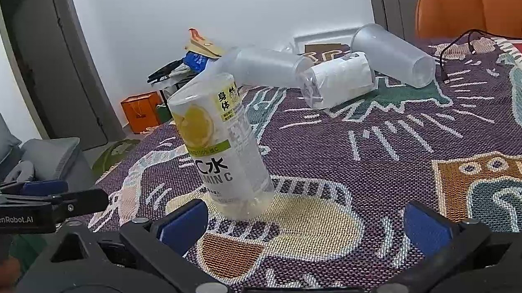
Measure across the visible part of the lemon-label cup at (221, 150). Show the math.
Actual size ≈ 5.5 cm
Edges: (193, 161), (255, 138)
Apparent size = sqrt((255 - 193)^2 + (161 - 138)^2) = 66 px
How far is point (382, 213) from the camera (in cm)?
24.5
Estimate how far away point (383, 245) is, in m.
0.216
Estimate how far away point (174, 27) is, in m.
2.009
